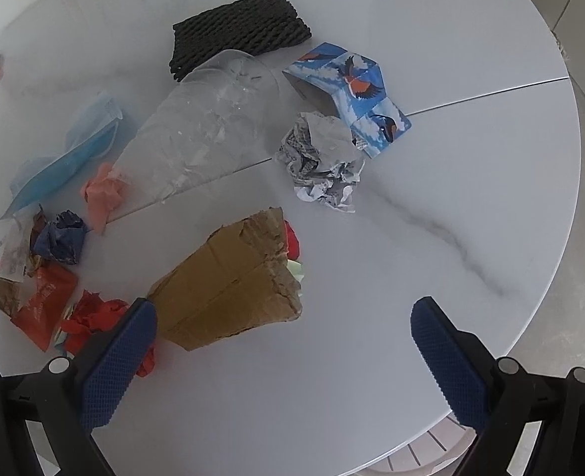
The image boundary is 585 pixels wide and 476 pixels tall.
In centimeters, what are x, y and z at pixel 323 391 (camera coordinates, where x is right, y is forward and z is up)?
(2.1, 18.1, -10.0)

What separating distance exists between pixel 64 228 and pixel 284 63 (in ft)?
0.802

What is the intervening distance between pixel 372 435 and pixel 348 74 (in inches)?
9.83

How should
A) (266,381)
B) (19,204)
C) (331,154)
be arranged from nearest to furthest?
(331,154)
(266,381)
(19,204)

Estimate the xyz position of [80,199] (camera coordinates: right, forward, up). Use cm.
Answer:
(-19.6, 23.3, 3.2)

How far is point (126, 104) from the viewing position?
254 mm

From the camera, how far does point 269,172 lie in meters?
0.220

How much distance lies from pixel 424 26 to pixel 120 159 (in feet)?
1.026

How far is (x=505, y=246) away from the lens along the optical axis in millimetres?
189

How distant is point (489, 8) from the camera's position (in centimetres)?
24.7

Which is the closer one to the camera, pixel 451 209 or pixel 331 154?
pixel 331 154

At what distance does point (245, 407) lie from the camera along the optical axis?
7.21 inches

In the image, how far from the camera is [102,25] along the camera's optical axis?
1.005 ft

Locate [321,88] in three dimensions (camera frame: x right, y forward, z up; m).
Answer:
(0.021, 0.192, 0.102)

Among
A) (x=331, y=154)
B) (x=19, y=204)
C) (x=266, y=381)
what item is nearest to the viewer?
(x=331, y=154)

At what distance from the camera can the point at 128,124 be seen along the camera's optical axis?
0.247 meters

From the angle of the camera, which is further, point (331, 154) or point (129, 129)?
point (129, 129)

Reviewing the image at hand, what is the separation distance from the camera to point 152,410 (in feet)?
0.611

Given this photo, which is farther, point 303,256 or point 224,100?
point 303,256

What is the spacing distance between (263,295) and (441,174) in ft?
0.520

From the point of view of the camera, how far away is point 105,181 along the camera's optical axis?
21.2 centimetres

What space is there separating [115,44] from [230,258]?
35.0 cm

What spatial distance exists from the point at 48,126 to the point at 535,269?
0.516m
